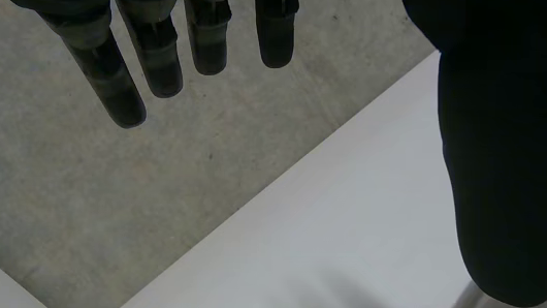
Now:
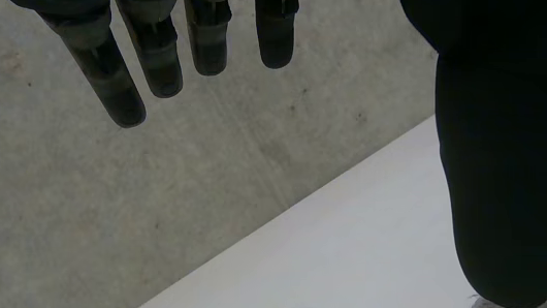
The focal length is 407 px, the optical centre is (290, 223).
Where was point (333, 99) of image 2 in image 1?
[377, 3]
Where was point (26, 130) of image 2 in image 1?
[71, 70]
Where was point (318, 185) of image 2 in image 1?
[367, 100]
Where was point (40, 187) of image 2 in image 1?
[94, 128]
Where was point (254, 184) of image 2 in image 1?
[302, 105]
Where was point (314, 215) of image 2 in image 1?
[372, 128]
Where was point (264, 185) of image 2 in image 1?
[313, 105]
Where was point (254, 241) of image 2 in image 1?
[310, 162]
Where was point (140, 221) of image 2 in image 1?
[194, 154]
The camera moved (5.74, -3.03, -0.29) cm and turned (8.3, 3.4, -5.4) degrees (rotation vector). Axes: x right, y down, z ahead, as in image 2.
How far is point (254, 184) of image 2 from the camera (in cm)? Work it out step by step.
Match in image 1: (302, 105)
Lens distortion: small
Corrected for the turn = (302, 105) rotated by (-8.3, -3.4, 5.4) degrees = (286, 167)
Disparity in x = 286 - 254 = 32 px
Pixels from centre = 286 - 290 = -4 px
Depth = (focal length · move right - pixels from centre · move ahead) / disparity = (407 · 5.74 - (-4) · (-0.29)) / 32 = (2336.18 - 1.16) / 32 = 2335.02 / 32 = 73.0 cm
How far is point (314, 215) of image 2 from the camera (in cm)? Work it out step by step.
Match in image 1: (372, 128)
Lens distortion: small
Corrected for the turn = (372, 128) rotated by (-8.3, -3.4, 5.4) degrees = (351, 196)
Disparity in x = 351 - 314 = 37 px
Pixels from centre = 351 - 290 = 61 px
Depth = (focal length · move right - pixels from centre · move ahead) / disparity = (407 · 5.74 - 61 · (-0.29)) / 37 = (2336.18 - (-17.69)) / 37 = 2353.87 / 37 = 63.6 cm
